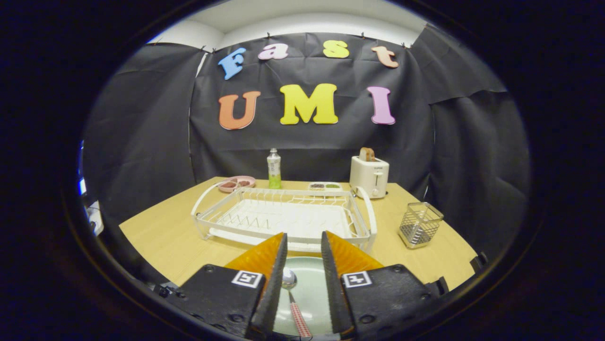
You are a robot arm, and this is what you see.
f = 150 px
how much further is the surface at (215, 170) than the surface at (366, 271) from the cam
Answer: It's 90.6 centimeters farther away.
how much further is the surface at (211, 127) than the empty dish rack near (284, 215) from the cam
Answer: It's 43.5 centimeters farther away.
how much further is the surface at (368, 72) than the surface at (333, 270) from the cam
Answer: It's 67.3 centimeters farther away.
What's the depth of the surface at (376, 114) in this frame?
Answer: It's roughly 83.5 centimeters from the lens.
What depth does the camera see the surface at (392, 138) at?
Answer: Around 87.1 centimeters.
